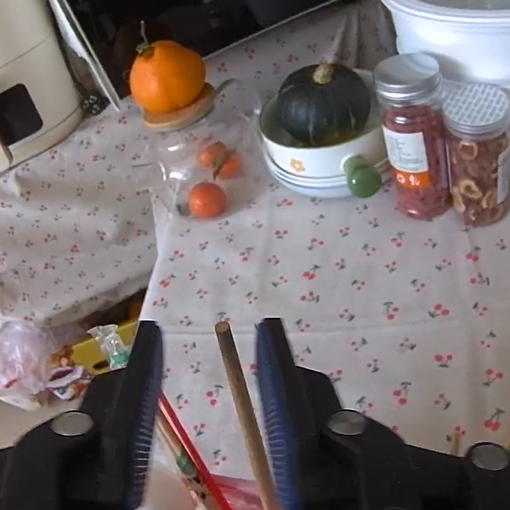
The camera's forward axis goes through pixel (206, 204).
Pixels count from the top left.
In the camera's frame, with x forward, y left, z up, what is the (x, y, z) position of the squash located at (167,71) in centimetres?
=> 46.2, 4.3, 13.5
